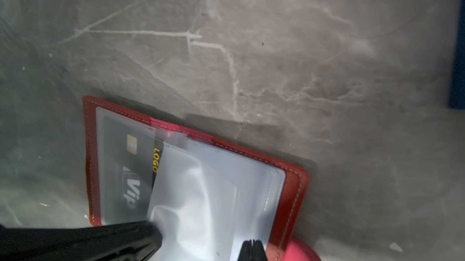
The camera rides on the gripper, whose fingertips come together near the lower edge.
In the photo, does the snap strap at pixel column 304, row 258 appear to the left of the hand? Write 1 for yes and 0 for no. 0
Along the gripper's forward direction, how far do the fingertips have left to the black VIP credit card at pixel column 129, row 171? 3.8cm more.
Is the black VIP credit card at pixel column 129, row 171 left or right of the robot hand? Left.
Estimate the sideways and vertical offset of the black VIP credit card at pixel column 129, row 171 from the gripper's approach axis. Move the gripper 8.0cm to the left and 2.1cm up.
